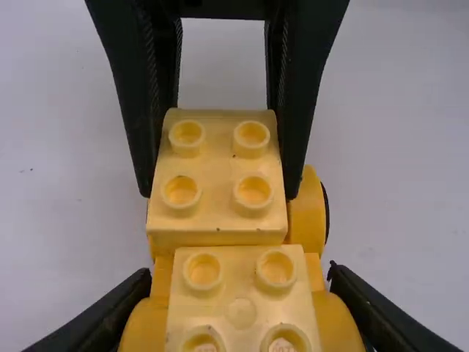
depth at the yellow blocks near <242, 312>: 6.1 cm.
